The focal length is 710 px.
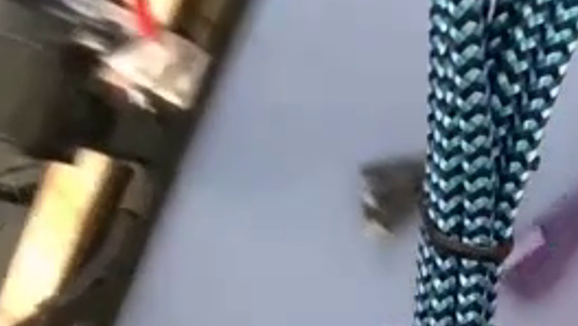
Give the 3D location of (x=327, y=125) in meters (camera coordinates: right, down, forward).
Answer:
(0.028, -0.025, 0.508)

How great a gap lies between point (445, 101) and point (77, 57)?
0.507 meters

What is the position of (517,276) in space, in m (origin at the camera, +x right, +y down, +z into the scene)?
(0.125, 0.062, 0.375)

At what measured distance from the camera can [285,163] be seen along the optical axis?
1.730 ft

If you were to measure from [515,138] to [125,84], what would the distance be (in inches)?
21.35

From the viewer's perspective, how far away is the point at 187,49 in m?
0.601

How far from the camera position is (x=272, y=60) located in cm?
56.0

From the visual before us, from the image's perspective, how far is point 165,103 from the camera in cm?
60.2

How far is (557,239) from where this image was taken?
364 mm

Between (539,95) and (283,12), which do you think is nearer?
(539,95)

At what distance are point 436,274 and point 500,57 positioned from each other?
0.086 ft

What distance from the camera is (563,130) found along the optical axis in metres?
0.385

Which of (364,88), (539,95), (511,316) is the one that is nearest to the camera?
(539,95)

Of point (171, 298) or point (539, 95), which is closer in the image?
point (539, 95)

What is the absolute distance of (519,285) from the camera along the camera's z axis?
0.376m

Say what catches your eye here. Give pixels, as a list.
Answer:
- teal USB-C cable (463, 121)

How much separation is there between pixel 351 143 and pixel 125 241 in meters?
0.232

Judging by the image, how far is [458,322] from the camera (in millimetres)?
84
